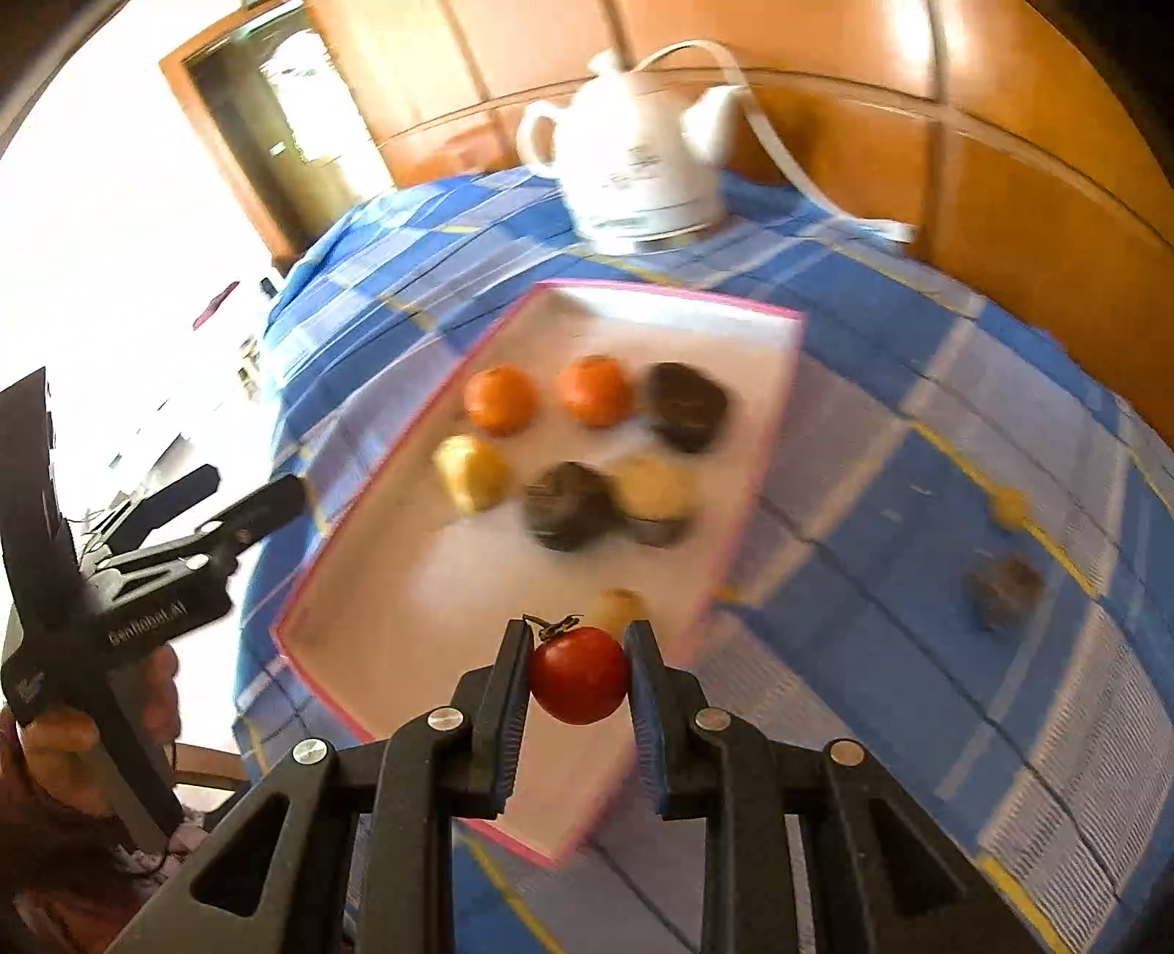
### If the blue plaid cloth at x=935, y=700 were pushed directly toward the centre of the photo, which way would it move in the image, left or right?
Left

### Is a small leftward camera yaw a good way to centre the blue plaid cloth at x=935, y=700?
No

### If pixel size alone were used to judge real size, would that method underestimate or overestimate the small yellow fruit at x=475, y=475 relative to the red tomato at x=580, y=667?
Underestimate

